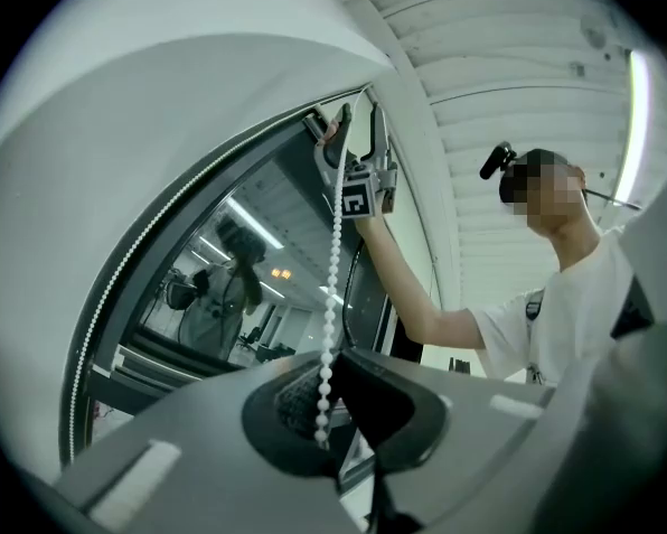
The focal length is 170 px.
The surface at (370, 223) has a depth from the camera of 11 inches.
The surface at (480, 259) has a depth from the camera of 65 inches.
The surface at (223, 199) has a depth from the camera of 10 inches.
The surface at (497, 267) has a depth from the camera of 63 inches.
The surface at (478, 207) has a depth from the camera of 48 inches.
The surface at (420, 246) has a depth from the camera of 48 inches.
